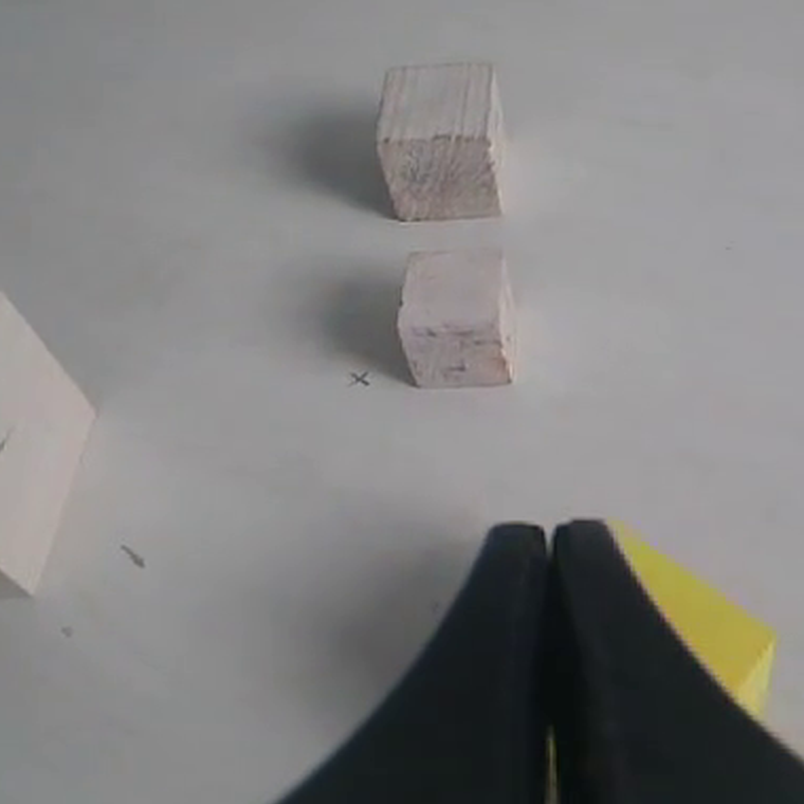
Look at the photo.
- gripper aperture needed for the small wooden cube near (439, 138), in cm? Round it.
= 5
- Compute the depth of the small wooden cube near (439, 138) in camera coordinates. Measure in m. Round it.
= 0.44
